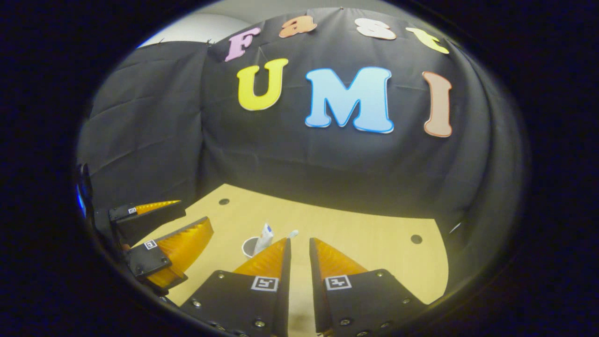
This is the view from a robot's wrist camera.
### The spot at pixel [389, 139] is how far from the camera? Report lengths in millimeters. Leave out the unit.
456

### Between the spot at pixel [332, 92] and the spot at pixel [389, 139], how far is it? Report lengths in millimeters. Leave out the unit.
278

### Give the depth of the spot at pixel [369, 153] relative to the camera. Report lengths in millimeters. Leave out the unit.
512

### how far away is the spot at pixel [300, 238] from the camera in this shot
Report lengths in millimeters. Leave out the unit.
483

### In this picture, how far from the camera is the spot at pixel [332, 92]? Report lengths in millimeters. Leave out the unit.
465

### Looking at this photo, what's the depth of the spot at pixel [330, 142]? Report lengths in millimeters. Leave out the unit.
560

